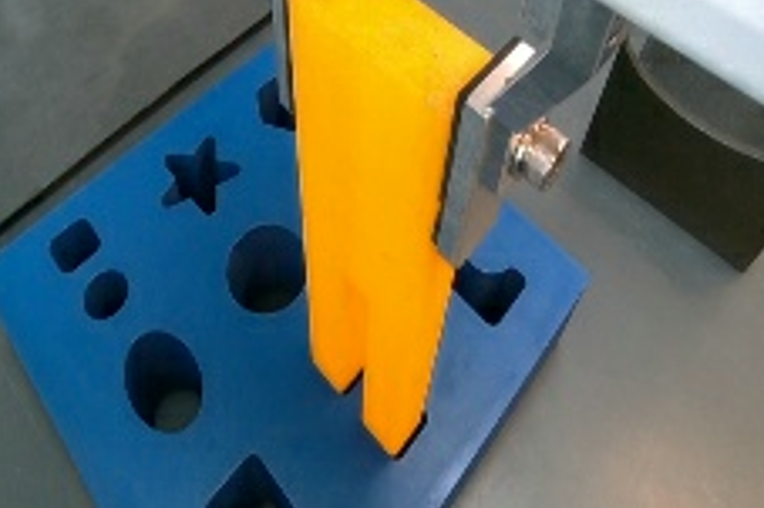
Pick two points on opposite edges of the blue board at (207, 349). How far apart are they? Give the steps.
True size ~ 24.0 cm
Edge pixels: (28, 233), (446, 503)
Apparent size = sqrt((446 - 28)**2 + (503 - 233)**2) = 498 px
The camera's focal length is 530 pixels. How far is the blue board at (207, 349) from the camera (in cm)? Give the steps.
Distance from the camera = focal length * true size / apparent size = 530 * 24.0 / 498 = 25.5 cm
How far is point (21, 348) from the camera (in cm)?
25.2
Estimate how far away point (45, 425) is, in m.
0.285
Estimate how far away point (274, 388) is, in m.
0.245
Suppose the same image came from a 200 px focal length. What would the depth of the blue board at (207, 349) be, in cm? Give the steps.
Distance from the camera = focal length * true size / apparent size = 200 * 24.0 / 498 = 9.6 cm
